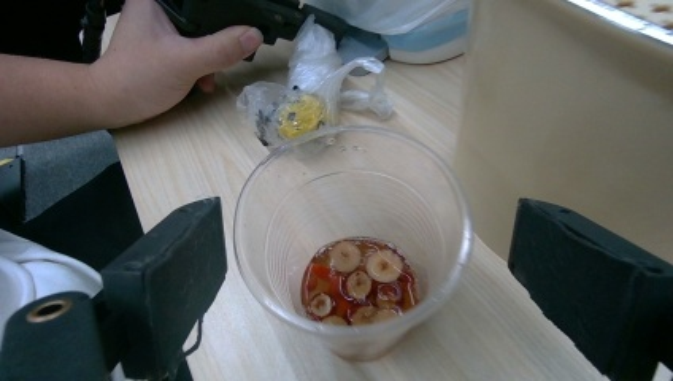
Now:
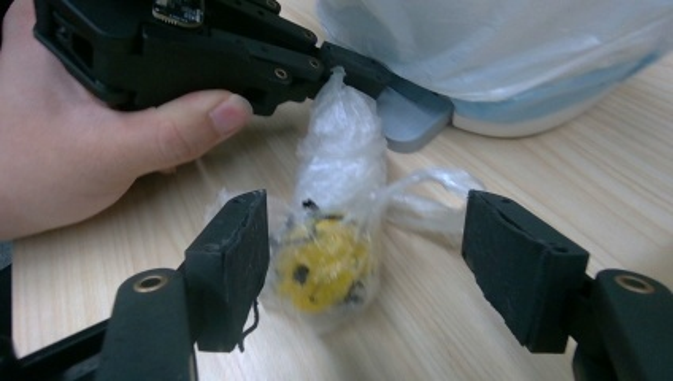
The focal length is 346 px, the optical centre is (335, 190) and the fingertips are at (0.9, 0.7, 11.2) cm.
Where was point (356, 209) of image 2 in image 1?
[321, 90]
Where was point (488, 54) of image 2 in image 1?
[394, 3]
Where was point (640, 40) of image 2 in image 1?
out of view
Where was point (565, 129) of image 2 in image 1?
[460, 57]
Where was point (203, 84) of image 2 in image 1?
[237, 21]
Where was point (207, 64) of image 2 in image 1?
[239, 8]
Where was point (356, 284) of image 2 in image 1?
[320, 123]
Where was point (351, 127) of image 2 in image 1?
[318, 45]
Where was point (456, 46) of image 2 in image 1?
[378, 1]
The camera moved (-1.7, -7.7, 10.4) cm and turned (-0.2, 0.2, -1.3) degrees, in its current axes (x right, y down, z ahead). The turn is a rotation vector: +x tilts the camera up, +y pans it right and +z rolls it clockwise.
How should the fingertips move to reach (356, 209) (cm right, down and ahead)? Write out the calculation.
In image 1: (321, 90)
Lens distortion: small
With the camera's turn undone = (321, 90) rotated by (0.2, -0.2, 1.3) degrees = (322, 88)
Parallax in y = 88 − 209 = -121 px
Pixels from centre = 88 − 190 = -102 px
Depth = (focal length × move down − pixels from centre × move ahead) / parallax = (346 × (-7.7) − (-102) × 10.4) / (-121) = (-2664.2 − (-1060.8)) / (-121) = -1603.4 / (-121) = 13.3 cm
Right of the camera = (x − centre x) × depth / focal length = (356 − 335) × 13.3 / 346 = 0.8 cm
Down from the camera = (y − centre y) × depth / focal length = (209 − 190) × 13.3 / 346 = 0.7 cm
From the fingertips = (right, down, depth) − fingertips = (0.8, 0.7, 13.3) − (0.9, 0.7, 11.2) = (-0.1, 0.0, 2.1) cm
Between the fingers? no
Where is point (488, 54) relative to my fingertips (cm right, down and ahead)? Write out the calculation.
In image 1: (394, 3)
Lens distortion: small
With the camera's turn undone = (394, 3) rotated by (0.2, -0.2, 1.3) degrees = (397, 3)
Parallax in x = 397 − 488 = -91 px
Pixels from centre = 397 − 335 = 62 px
Depth = (focal length × move right − pixels from centre × move ahead) / parallax = (346 × (-1.7) − 62 × 10.4) / (-91) = (-588.2 − 644.8) / (-91) = -1233 / (-91) = 13.5 cm
Right of the camera = (x − centre x) × depth / focal length = (488 − 335) × 13.5 / 346 = 6.0 cm
Down from the camera = (y − centre y) × depth / focal length = (54 − 190) × 13.5 / 346 = -5.3 cm
From the fingertips = (right, down, depth) − fingertips = (6.0, -5.3, 13.5) − (0.9, 0.7, 11.2) = (5.1, -6.0, 2.3) cm
Between the fingers? no
